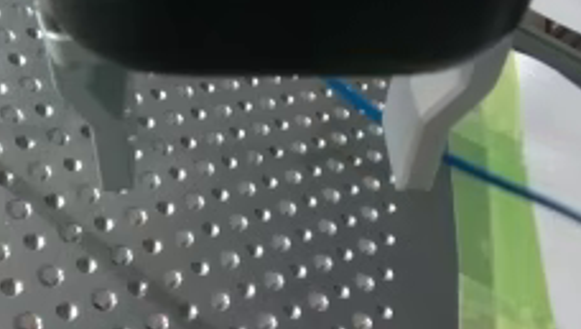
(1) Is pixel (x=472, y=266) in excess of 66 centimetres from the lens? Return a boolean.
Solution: false
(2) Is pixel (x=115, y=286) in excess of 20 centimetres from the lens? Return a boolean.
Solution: true
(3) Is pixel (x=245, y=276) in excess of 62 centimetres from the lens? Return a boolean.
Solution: false
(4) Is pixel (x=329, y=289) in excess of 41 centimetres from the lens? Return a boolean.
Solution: false
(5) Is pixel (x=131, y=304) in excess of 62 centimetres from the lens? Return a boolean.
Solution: false
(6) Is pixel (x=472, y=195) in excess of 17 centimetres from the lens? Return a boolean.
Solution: true
